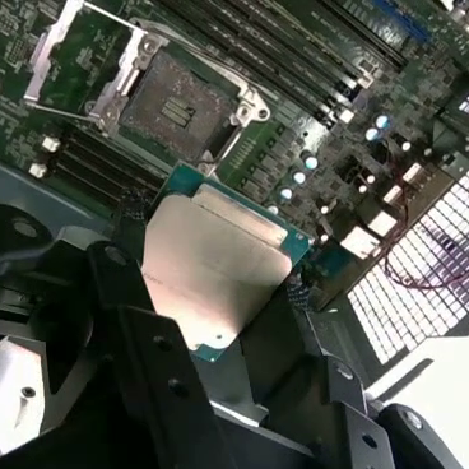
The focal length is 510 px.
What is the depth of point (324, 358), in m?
0.120
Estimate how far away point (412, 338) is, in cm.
26.9
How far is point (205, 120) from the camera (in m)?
0.324
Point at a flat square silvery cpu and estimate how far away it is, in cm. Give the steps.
Location: (219, 269)
Endpoints: (148, 222), (262, 307)
Span in pixels = √((262 − 148)² + (307 − 222)²) = 142 px
Physical span ≈ 4.2 cm
Depth = focal length × physical span ÷ span in pixels = 510 × 4.2 ÷ 142 = 15.1 cm
